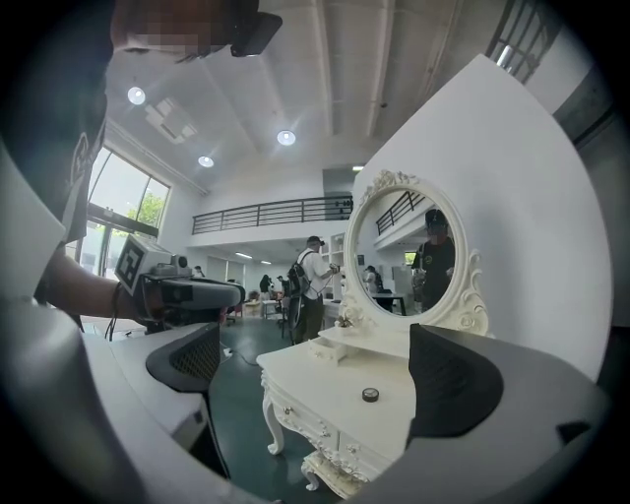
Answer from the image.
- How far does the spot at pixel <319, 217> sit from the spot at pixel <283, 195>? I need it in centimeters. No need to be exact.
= 136
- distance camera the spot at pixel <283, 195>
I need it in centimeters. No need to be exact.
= 437
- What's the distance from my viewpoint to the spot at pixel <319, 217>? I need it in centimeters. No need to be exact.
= 415
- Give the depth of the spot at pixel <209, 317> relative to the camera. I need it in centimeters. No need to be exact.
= 17
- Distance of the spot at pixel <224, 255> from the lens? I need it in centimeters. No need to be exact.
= 513
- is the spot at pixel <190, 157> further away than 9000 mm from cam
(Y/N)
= N
